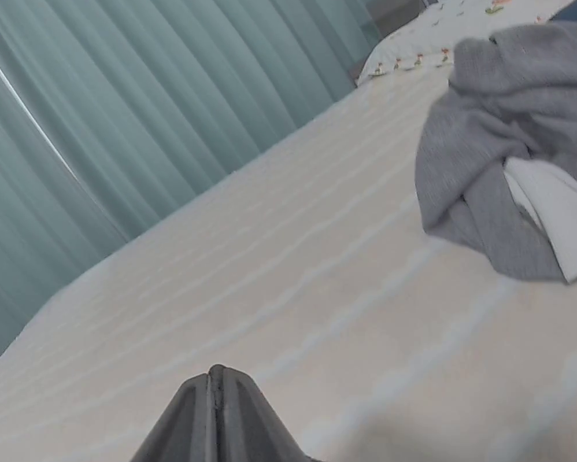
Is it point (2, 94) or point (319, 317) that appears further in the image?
point (2, 94)

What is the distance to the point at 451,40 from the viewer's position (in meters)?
0.615

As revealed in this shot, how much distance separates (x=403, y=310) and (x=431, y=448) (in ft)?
0.345

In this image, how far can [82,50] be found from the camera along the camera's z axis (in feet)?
3.185

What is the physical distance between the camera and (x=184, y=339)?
1.092 feet

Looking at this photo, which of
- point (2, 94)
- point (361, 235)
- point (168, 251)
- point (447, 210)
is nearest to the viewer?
point (447, 210)

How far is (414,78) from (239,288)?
2.265ft

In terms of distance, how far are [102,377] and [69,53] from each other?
4.485ft

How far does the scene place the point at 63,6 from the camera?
2.843 ft

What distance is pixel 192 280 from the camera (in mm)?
462

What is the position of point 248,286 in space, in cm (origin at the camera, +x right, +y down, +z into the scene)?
(-4.7, 6.9, 36.7)

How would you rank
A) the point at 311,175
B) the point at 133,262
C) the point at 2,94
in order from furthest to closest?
the point at 2,94 > the point at 133,262 > the point at 311,175

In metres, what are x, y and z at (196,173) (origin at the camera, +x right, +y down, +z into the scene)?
(-0.412, -0.266, 1.309)

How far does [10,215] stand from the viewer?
112.7 centimetres

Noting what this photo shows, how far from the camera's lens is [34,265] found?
4.130 ft

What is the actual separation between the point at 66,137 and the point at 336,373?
1.461m

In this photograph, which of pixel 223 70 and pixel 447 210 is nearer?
pixel 447 210

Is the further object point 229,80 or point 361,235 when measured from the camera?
point 229,80

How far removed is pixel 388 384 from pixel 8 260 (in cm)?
191.4

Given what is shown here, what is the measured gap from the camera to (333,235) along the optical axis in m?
0.366

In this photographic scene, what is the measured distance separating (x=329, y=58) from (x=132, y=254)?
1211mm

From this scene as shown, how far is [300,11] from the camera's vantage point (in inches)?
46.73

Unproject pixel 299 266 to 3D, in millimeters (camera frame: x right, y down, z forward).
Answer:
(13, 40, 348)
